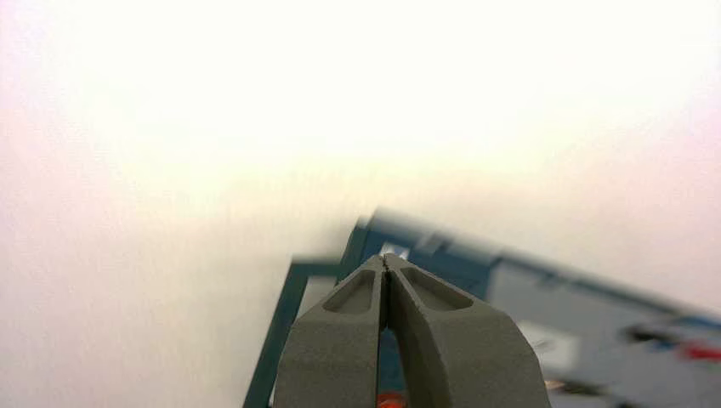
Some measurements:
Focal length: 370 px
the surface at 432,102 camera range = 0.399 m
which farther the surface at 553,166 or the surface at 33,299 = The surface at 553,166
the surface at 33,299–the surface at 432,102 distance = 0.423 m
